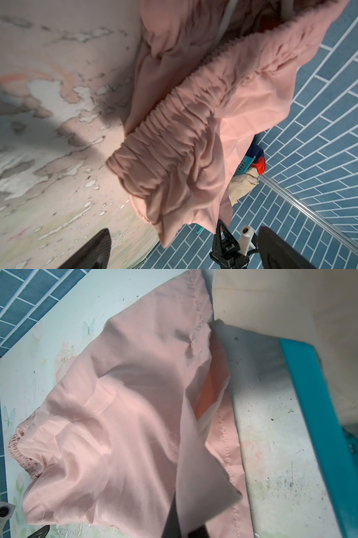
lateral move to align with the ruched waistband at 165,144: 0.009 metres left
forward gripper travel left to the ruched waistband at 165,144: 0.013 metres
